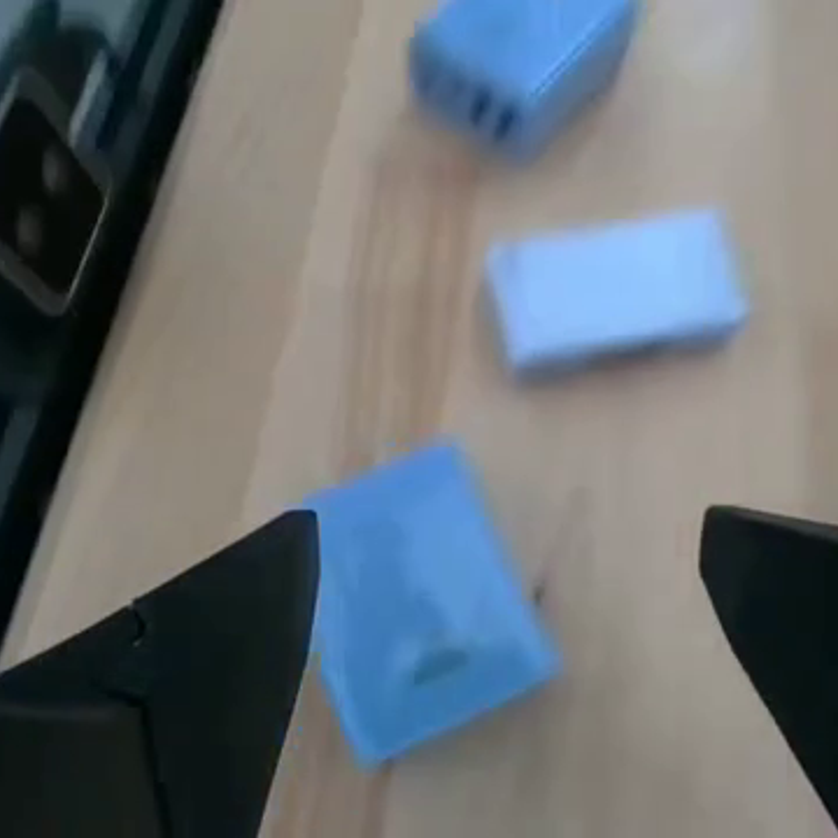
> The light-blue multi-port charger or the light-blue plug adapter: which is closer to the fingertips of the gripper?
light-blue plug adapter
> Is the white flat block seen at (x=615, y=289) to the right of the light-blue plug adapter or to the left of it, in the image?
right
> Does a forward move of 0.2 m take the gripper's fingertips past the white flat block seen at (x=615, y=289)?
yes
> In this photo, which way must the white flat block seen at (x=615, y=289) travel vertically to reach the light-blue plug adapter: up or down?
down
